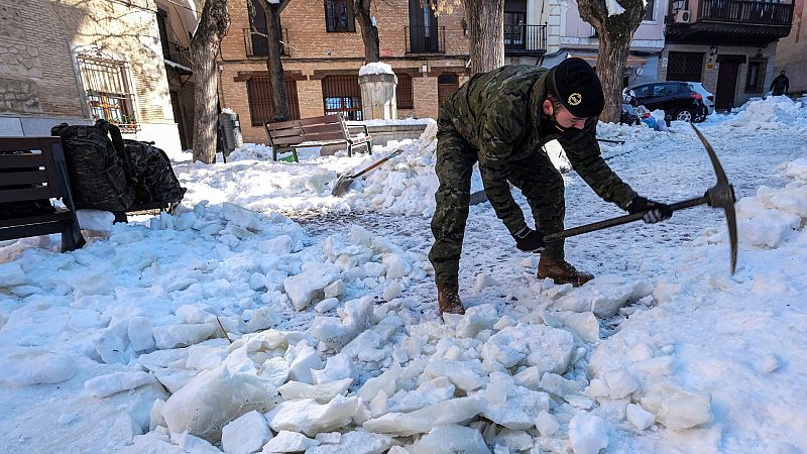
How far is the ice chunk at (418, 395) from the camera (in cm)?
158.7
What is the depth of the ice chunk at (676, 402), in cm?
135.2
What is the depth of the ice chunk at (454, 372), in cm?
166.6
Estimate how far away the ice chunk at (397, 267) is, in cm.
298.4
